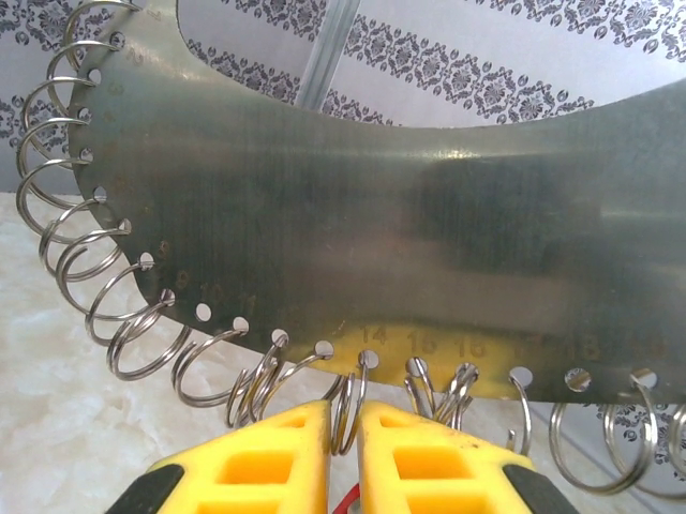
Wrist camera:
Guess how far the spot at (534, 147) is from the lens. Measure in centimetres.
7 centimetres
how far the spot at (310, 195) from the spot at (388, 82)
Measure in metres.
0.71 metres
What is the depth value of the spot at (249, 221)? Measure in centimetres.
9 centimetres
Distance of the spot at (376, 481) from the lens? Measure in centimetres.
6 centimetres
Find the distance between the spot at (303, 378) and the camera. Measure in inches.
18 inches
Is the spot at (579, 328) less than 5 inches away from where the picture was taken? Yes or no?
yes
